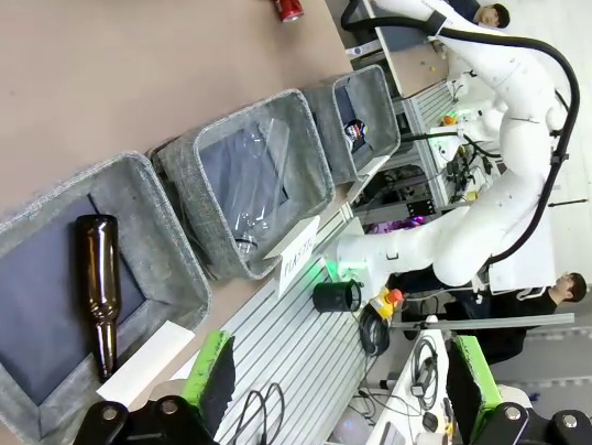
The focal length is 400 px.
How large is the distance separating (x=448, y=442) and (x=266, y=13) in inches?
54.21

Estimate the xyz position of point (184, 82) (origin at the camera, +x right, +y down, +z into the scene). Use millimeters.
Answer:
(-182, -229, 606)

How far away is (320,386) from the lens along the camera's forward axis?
982mm

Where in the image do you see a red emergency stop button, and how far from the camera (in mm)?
[386,301], 1158 mm

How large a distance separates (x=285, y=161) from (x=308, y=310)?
42.5cm

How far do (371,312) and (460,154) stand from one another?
5.272ft

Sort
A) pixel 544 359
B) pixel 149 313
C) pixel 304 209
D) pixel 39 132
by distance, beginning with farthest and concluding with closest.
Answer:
pixel 544 359 → pixel 304 209 → pixel 149 313 → pixel 39 132

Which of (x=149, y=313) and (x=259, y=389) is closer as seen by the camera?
(x=149, y=313)

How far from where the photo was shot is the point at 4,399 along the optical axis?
316 millimetres

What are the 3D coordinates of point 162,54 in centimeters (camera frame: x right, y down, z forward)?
(-21.4, -26.9, 57.6)

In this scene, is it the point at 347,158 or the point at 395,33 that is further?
the point at 395,33

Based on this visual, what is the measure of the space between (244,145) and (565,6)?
3.555m

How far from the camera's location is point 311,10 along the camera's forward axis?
0.947m

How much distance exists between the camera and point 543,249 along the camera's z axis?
77.30 inches

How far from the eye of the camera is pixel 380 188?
8.062 feet

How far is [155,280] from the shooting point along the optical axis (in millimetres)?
497

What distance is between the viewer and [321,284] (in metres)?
1.036

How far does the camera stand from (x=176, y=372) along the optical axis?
53.7 centimetres
